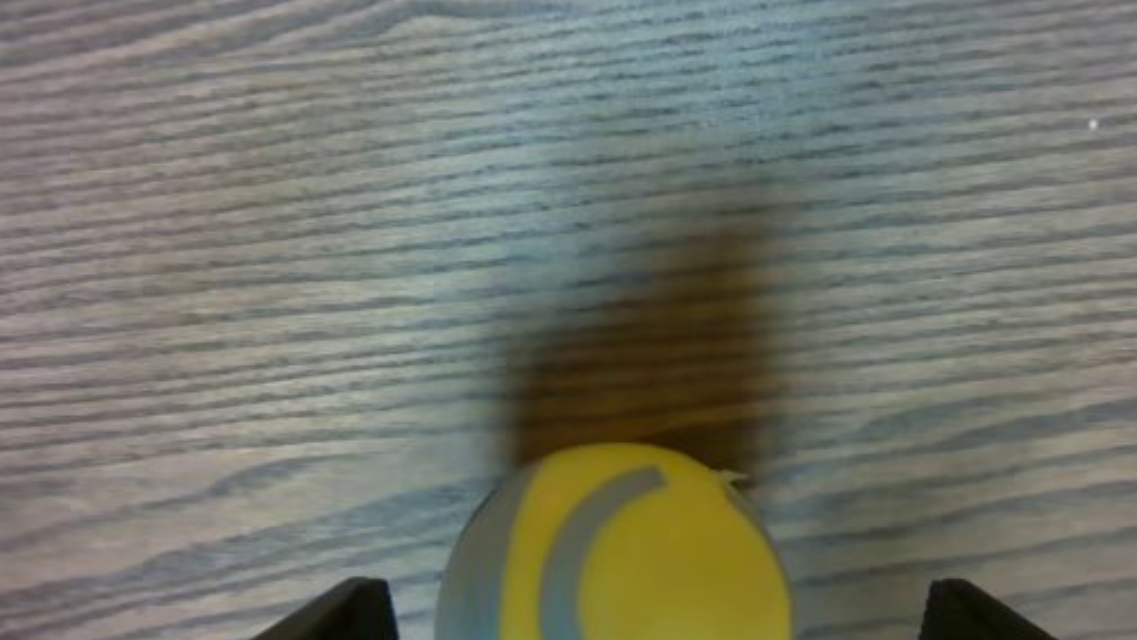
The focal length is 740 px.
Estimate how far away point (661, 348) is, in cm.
14.4
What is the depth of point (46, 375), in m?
0.151
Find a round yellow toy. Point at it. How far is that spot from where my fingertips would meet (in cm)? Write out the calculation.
Where the fingertips would meet: pixel (643, 621), depth ~ 9.5 cm
Round yellow toy: pixel (613, 616), depth ~ 9.7 cm
Forward = object depth - fingertip depth = 9.7 - 9.5 = 0.2 cm
Right of the fingertips ~ -0.4 cm
Down from the fingertips ~ 0.0 cm
Total distance = sqrt(forward**2 + right**2 + down**2) = sqrt(0.2**2 + (-0.4)**2 + 0.0**2) = 0.4 cm
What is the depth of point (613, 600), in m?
0.098
